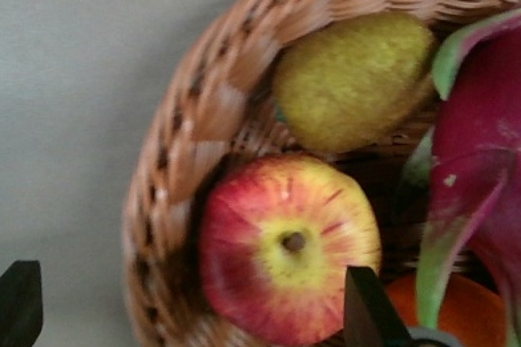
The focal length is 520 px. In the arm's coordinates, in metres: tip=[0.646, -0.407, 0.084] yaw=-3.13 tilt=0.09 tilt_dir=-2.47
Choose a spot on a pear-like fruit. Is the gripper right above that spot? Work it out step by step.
Pear-like fruit: at (355, 79)
Going straight down, the gripper lands at: (193, 263)
Error right in the picture ~ 0.060 m
Error up in the picture ~ 0.068 m
Picture right, in the arm's axes = (cos(yaw), sin(yaw)) = (cos(-3.13), sin(-3.13)) = (-1.000, -0.012)
Picture up, in the arm's axes = (-sin(yaw), cos(yaw)) = (0.012, -1.000)
Move = error right * picture right + error up * picture up = 0.060 * (-1.000, -0.012) + 0.068 * (0.012, -1.000) = (-0.059, -0.069) m
Goal = tip + move = (0.646, -0.407) + (-0.059, -0.069) = (0.587, -0.476) m
Length of the move = sqrt((-0.059)**2 + (-0.069)**2) = 0.091 m
Lined up (within 0.02 m)? 0.091 >= 0.02, so no
